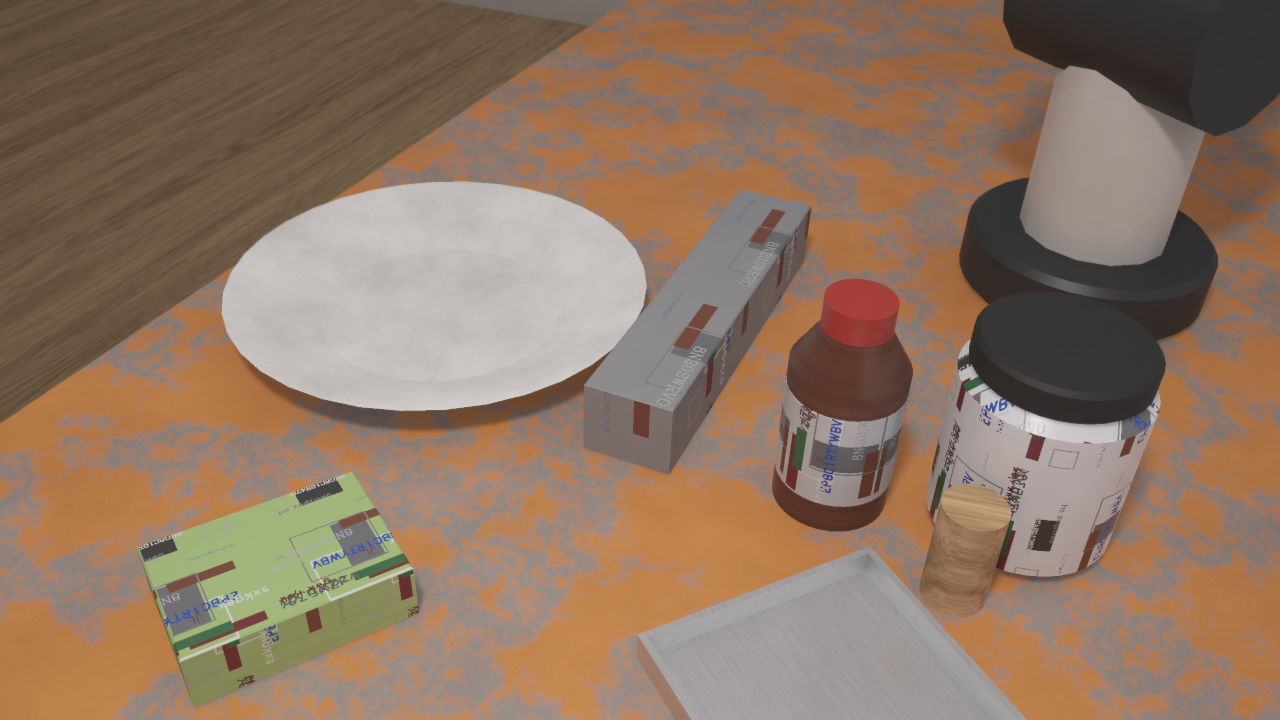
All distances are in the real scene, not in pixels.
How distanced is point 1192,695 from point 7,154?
9.642 ft

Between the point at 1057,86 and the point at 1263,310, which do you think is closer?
the point at 1057,86

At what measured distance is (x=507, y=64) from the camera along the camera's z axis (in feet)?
10.733

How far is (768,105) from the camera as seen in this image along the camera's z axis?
0.858 m

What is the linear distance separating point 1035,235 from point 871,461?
0.756ft

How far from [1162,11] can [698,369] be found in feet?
0.872

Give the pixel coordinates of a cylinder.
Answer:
[964, 549]

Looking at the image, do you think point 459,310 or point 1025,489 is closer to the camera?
point 1025,489

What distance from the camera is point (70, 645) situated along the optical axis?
0.439 meters

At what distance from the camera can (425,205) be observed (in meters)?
0.686

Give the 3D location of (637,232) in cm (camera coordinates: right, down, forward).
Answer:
(-0.2, -7.8, 70.2)

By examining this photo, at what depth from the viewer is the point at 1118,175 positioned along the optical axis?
1.938ft

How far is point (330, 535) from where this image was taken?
45.3cm

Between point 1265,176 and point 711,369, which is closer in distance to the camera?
point 711,369

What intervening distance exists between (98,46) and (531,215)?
3.104m

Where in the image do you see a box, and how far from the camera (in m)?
(277, 585), 0.432 m

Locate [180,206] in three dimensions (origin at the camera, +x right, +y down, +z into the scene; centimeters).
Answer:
(-102.5, -34.3, 256.8)

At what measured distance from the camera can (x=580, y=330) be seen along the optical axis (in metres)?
0.599

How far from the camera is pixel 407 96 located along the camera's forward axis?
3076 millimetres
